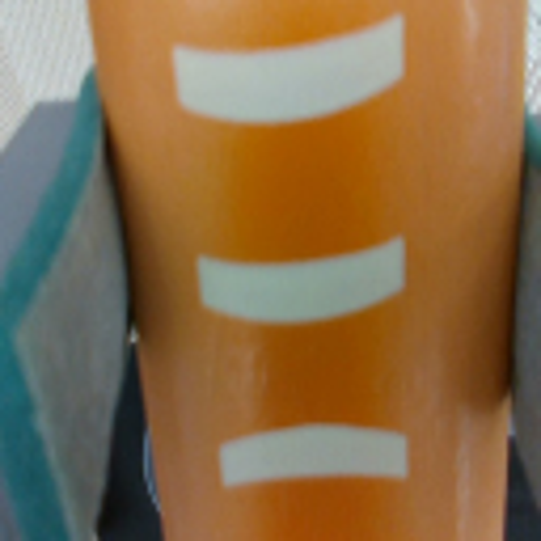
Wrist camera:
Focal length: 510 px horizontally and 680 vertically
Q: Can you tell me which is farther away, point column 179, row 467 or point column 302, row 179?
A: point column 179, row 467
Q: Kindly provide the distance between point column 243, row 234 and point column 454, row 378. [inches] Number only.
A: 1.3
Q: i need the depth for point column 454, row 378
[inches] Number only.
A: 2.9
Q: How far does point column 243, row 234 lie from the point of view of this shot, in inches? Number only.
A: 2.5
